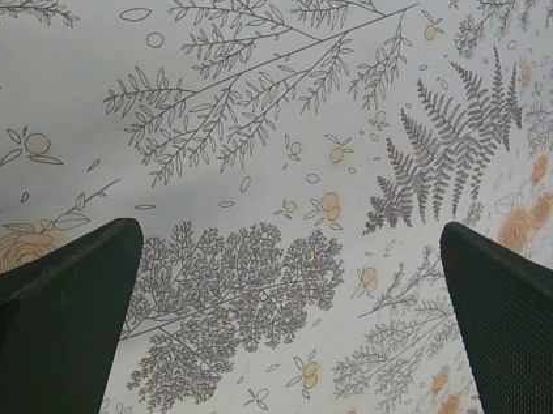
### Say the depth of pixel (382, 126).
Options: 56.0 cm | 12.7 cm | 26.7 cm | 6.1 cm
26.7 cm

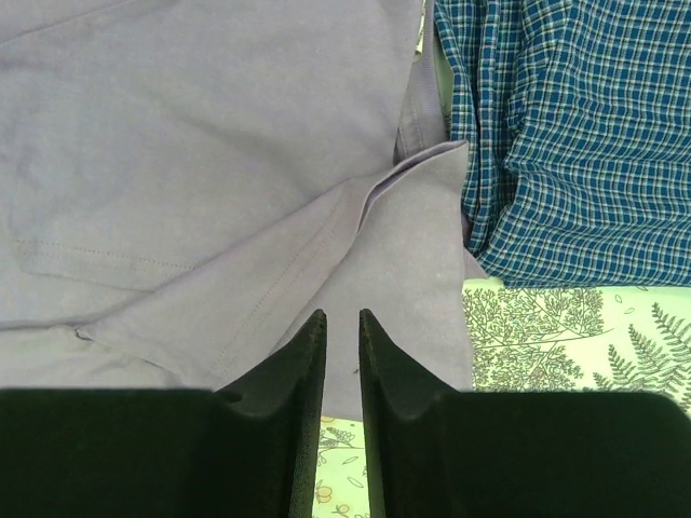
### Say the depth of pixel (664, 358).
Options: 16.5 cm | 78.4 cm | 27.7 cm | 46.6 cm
27.7 cm

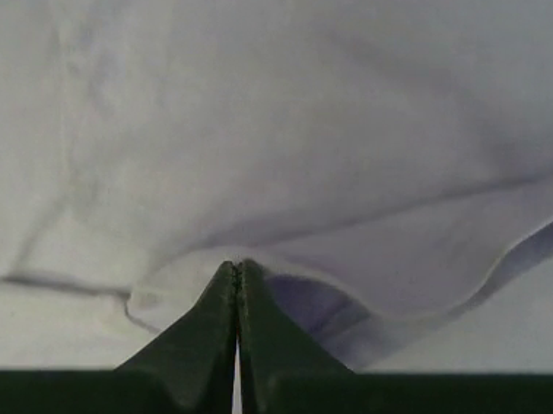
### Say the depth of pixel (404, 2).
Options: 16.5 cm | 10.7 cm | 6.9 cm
16.5 cm

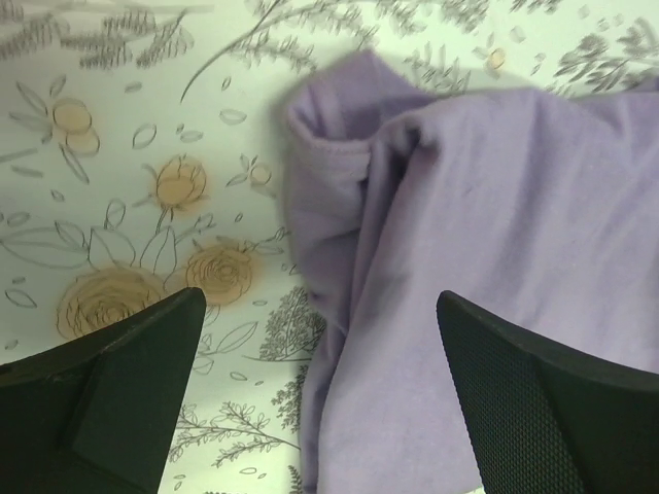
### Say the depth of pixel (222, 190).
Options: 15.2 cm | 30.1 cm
15.2 cm

